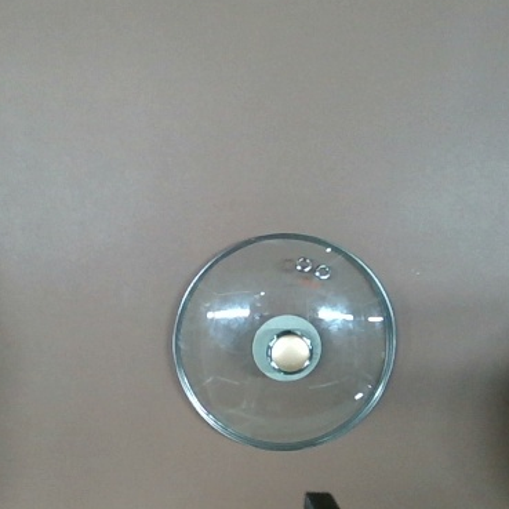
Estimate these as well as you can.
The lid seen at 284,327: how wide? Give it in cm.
24.1 cm.
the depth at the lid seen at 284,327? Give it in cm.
55.3 cm.
